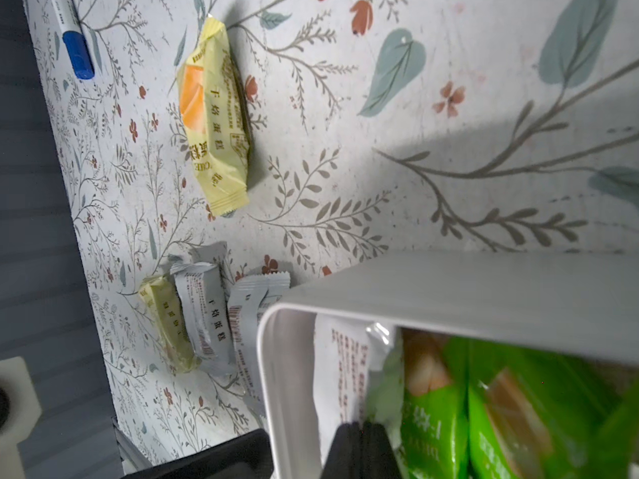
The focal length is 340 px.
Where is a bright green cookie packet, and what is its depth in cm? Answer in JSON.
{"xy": [552, 425], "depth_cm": 6.8}
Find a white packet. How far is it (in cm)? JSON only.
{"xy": [357, 369], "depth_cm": 9.4}
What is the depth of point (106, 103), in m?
0.323
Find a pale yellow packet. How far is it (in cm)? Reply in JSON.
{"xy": [210, 100], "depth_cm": 17.3}
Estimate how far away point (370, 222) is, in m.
0.148
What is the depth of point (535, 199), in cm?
10.6
